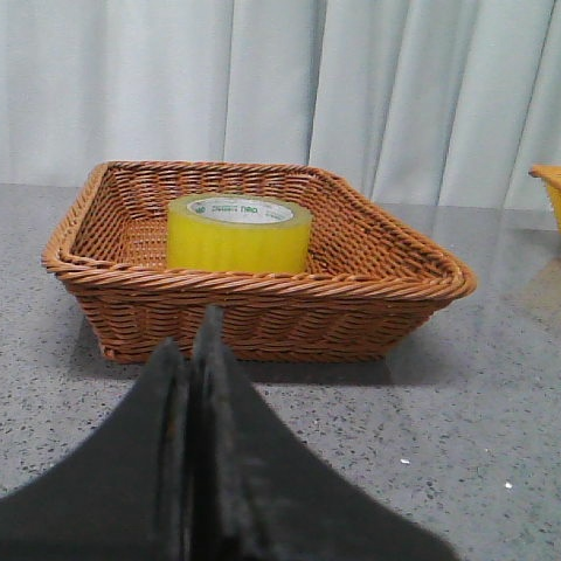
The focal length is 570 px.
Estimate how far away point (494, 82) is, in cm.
75.4
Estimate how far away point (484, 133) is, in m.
0.78
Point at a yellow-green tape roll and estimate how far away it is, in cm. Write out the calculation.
Position in the image: (217, 233)
Opposite edges: (167, 229), (308, 236)
Span in pixels = √((308 - 167)² + (236 - 229)²) = 141 px
True span ≈ 10.4 cm
Distance = focal length · true span / span in pixels = 570 · 10.4 / 141 = 42.0 cm
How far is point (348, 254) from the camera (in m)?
0.46
